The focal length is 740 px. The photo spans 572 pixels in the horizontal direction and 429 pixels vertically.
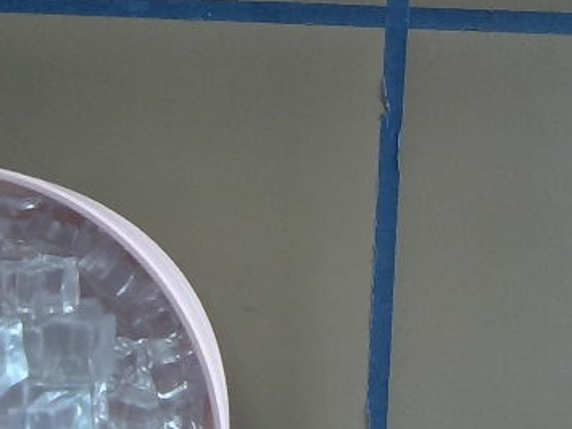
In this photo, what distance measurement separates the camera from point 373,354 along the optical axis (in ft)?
1.169

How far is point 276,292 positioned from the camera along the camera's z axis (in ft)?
1.180

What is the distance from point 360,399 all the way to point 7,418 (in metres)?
0.151

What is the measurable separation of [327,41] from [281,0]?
0.029 meters

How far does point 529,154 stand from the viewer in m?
0.334

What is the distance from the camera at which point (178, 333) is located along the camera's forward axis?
31.3 cm

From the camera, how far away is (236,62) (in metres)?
0.349

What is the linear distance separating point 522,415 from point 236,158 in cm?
18.0

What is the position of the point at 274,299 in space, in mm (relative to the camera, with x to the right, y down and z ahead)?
(-5, 40, 360)

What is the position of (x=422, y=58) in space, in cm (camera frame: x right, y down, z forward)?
(6.3, -7.2, 33.6)

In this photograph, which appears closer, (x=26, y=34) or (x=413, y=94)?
(x=413, y=94)

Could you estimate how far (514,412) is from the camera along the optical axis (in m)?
0.350

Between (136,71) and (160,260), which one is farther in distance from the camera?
(136,71)

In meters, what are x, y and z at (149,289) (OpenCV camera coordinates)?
(-0.055, 0.030, 0.318)

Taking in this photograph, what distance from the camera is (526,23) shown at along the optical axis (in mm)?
327

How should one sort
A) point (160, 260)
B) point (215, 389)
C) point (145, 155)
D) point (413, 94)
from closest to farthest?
point (215, 389), point (160, 260), point (413, 94), point (145, 155)

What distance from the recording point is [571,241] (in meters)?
0.336

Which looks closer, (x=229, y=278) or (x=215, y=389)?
(x=215, y=389)

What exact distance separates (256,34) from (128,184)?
0.308 feet

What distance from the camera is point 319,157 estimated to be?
1.144ft

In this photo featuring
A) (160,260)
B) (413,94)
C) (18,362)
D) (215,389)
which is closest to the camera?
(215,389)

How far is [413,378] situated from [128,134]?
6.97 inches

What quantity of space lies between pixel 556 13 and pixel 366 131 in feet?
0.338
